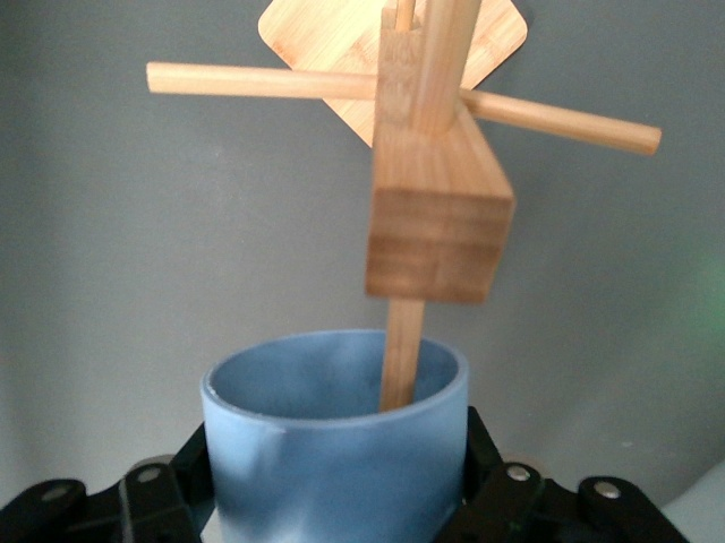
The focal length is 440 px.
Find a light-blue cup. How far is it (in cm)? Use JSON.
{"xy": [313, 466], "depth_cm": 9.4}
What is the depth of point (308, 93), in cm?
17.1
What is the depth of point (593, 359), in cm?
57.4
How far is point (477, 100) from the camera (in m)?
0.176
